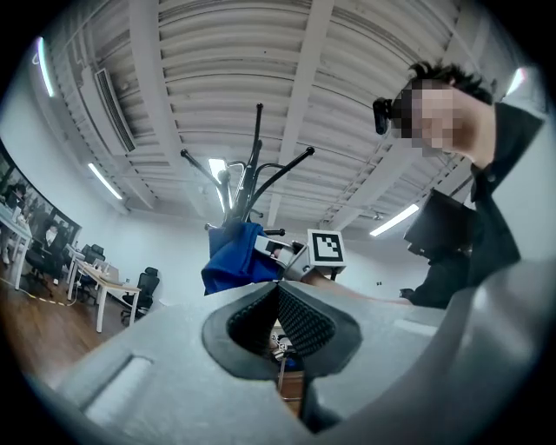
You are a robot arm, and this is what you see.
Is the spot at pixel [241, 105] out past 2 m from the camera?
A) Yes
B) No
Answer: B
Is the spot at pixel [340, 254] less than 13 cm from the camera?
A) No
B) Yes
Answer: A
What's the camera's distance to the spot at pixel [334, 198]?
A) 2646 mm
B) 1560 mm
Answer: A
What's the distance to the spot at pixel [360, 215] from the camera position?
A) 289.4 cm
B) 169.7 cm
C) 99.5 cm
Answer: A
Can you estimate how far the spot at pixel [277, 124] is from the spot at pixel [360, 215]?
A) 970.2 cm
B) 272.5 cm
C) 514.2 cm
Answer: B
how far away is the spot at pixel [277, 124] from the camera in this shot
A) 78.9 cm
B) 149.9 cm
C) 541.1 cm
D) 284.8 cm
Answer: B
